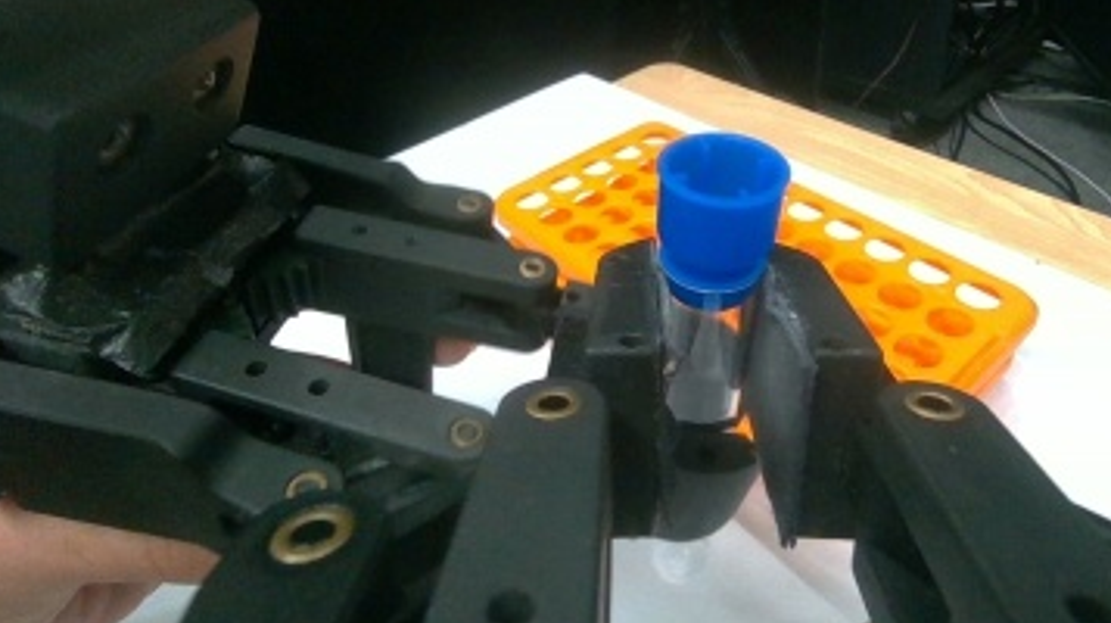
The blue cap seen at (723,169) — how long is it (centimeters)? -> About 2.1 centimeters, I think.
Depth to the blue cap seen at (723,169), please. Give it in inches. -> I'd say 3.2 inches.
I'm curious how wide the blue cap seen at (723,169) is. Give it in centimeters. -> Roughly 1.4 centimeters.
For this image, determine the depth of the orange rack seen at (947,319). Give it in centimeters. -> It's roughly 27.3 centimeters from the lens.
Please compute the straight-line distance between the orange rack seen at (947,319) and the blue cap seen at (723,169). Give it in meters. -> 0.228 meters or so.
